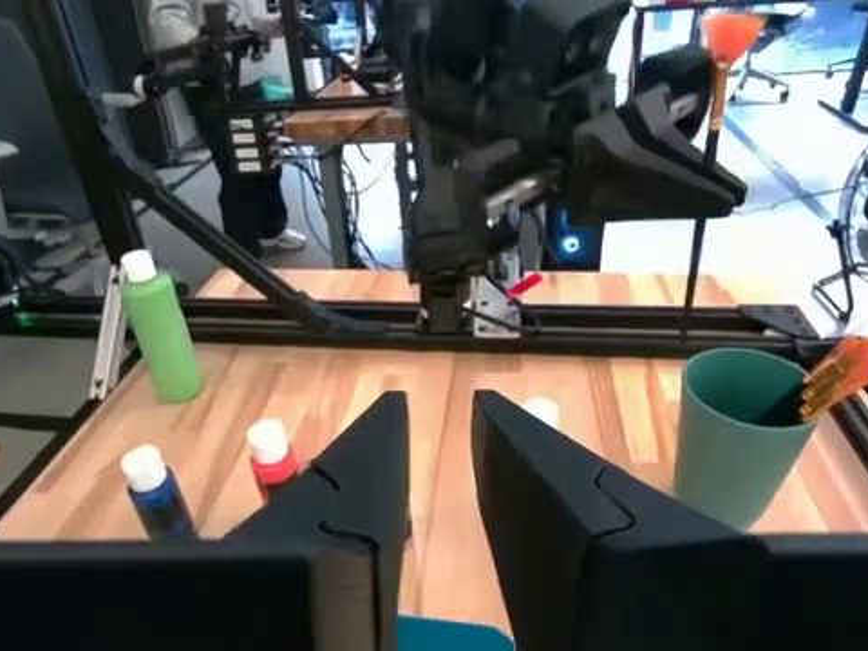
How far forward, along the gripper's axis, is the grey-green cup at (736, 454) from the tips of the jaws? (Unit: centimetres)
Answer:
23.6 centimetres.
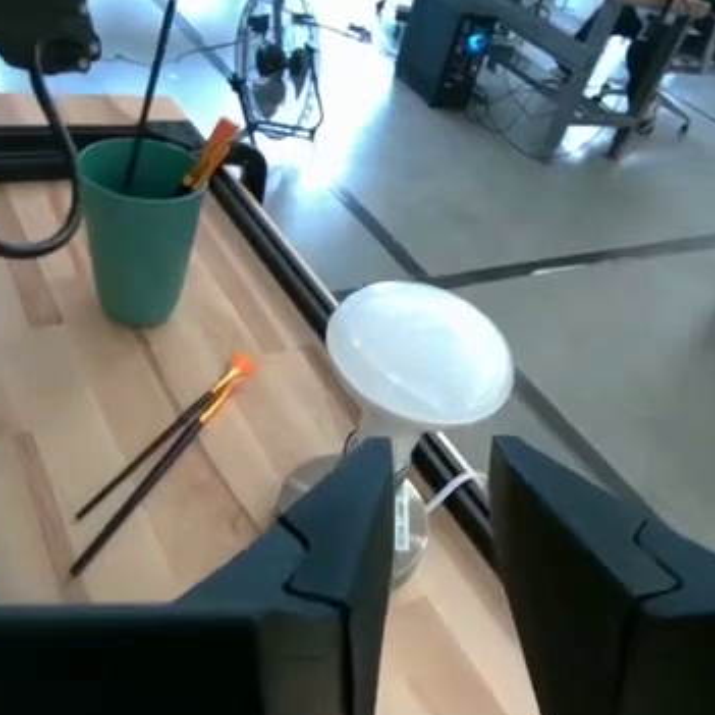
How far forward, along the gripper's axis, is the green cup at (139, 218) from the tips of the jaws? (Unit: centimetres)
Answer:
35.4 centimetres.
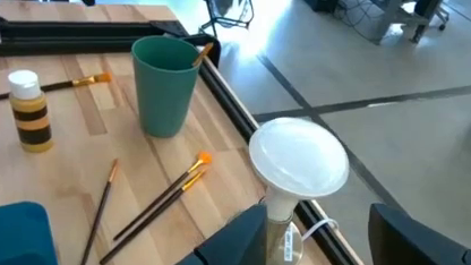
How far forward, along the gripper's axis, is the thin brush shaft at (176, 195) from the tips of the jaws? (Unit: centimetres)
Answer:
32.2 centimetres.
